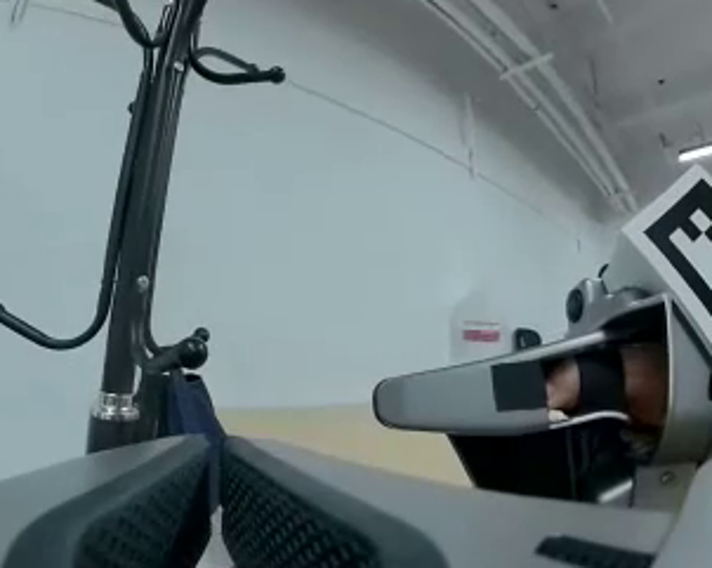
> Distance, the stand at (149, 185) to the surface at (36, 208) in m?
0.99 m
> Need depth of the stand at (149, 185) from the camera. I need it in m.
0.30 m
> Quick one: depth of the surface at (394, 227) in m?
2.10 m
> What's the spatial distance between the surface at (394, 227) and the surface at (267, 128) in m?
0.92 m
> Tell me the distance between the surface at (418, 255) and the surface at (291, 326). I need it in m.
1.01 m
> The surface at (218, 119) is less than 0.6 m from camera, true? Answer yes or no.
No
> From the camera, how far is the surface at (83, 352) in m?
0.93 m
> Is the surface at (36, 208) less than 0.4 m out from the lens? Answer yes or no.
No
